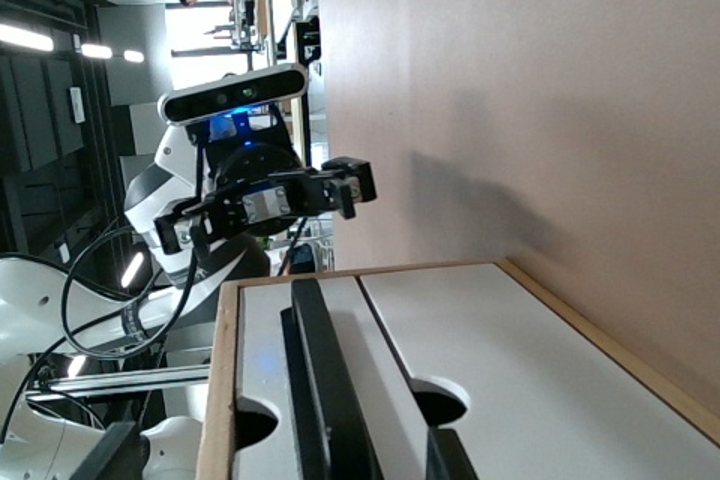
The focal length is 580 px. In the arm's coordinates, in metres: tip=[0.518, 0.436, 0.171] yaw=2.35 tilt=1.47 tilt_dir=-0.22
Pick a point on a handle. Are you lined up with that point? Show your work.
Handle: pixel (330, 474)
Spot straight below the gripper: (335, 440)
Offset right in the image ≈ 0.006 m
Offset up in the image ≈ -0.006 m
Image right, in the arm's axes = (cos(yaw), sin(yaw)) = (cos(2.35), sin(2.35)) = (-0.703, 0.711)
Image up, in the arm's axes = (-sin(yaw), cos(yaw)) = (-0.711, -0.703)
Move = offset right × image right + offset up × image up = 0.006 × (-0.703, 0.711) + (-0.006) × (-0.711, -0.703) = (0.000, 0.008) m
New position = tip + move = (0.518, 0.436) + (0.000, 0.008) = (0.518, 0.444) m
Distance to move = √(0.000² + 0.008²) = 0.008 m
Lined up (within 0.02 m)? 0.008 < 0.02, so yes
